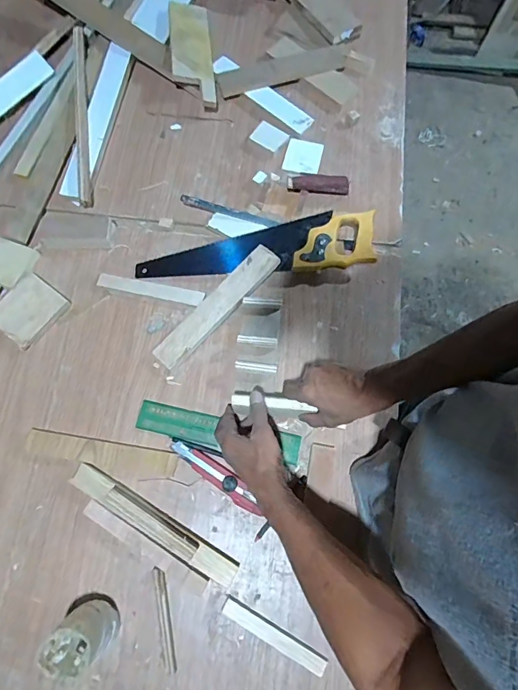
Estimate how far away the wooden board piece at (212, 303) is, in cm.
68.1
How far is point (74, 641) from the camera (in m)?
0.49
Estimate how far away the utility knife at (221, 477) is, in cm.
62.1
